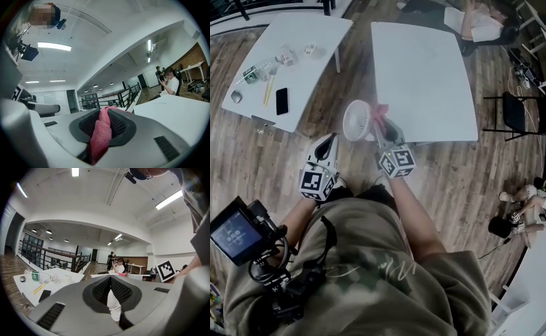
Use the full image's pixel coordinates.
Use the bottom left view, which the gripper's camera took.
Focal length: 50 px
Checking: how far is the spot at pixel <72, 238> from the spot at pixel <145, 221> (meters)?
6.54 meters

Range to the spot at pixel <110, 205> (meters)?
1.75 meters

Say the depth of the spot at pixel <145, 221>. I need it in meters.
2.13 meters

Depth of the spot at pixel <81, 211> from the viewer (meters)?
1.39 meters

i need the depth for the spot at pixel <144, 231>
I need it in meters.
2.17 meters

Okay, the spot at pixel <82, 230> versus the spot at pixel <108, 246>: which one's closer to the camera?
the spot at pixel <82, 230>

